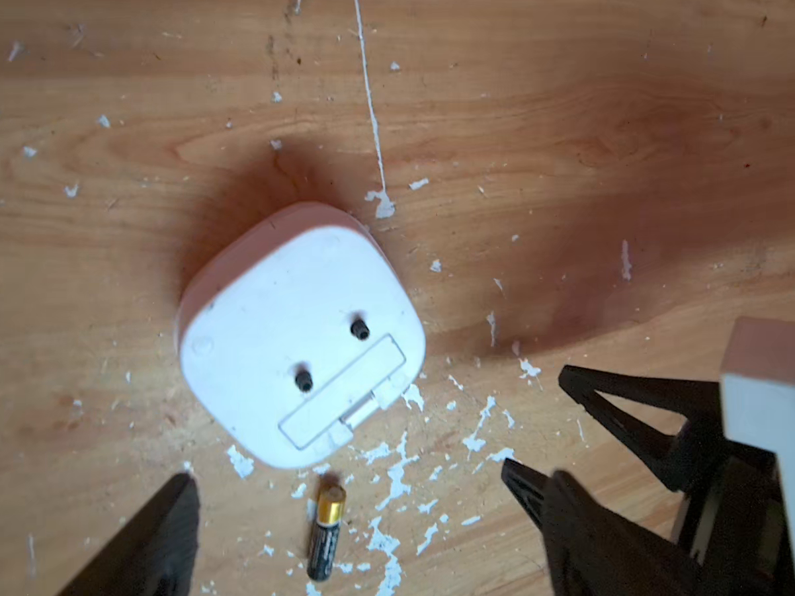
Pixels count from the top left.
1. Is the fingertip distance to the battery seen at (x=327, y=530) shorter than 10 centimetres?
Nope
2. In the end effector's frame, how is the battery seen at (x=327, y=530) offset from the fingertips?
2.3 centimetres left; 14.6 centimetres down; 8.4 centimetres forward
